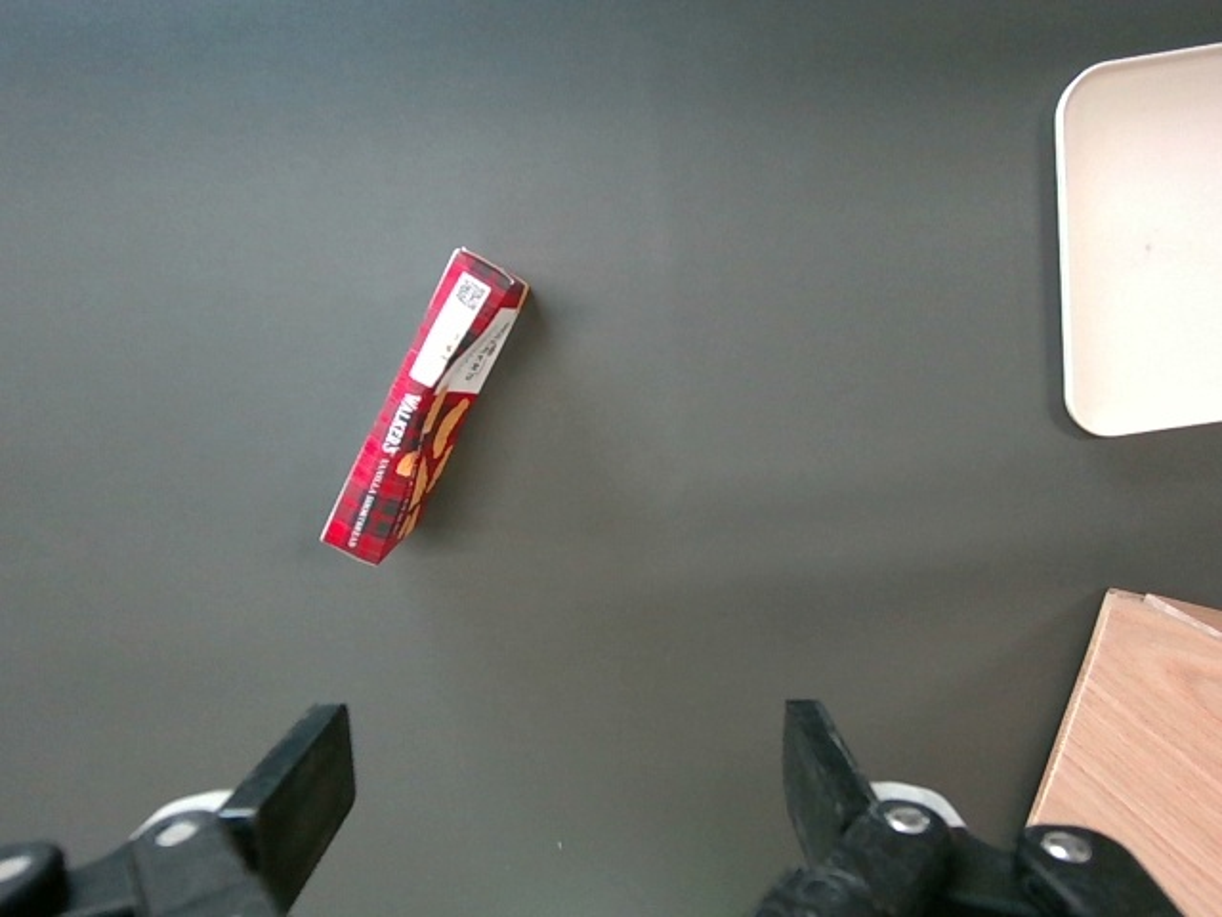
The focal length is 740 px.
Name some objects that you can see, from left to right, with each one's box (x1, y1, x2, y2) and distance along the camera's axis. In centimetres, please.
1. red cookie box: [321, 248, 529, 564]; 44.8 cm
2. white plastic tray: [1056, 44, 1222, 436]; 53.5 cm

